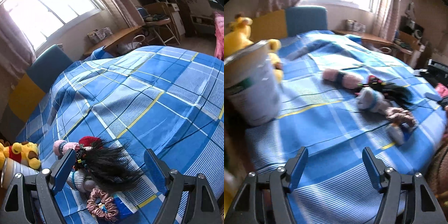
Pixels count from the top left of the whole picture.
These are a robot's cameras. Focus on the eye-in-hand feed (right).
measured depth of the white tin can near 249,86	13.3 cm
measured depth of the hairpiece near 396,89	23.8 cm
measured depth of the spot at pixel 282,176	6.2 cm
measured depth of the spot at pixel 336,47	47.1 cm
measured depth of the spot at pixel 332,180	14.5 cm
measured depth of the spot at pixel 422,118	25.1 cm
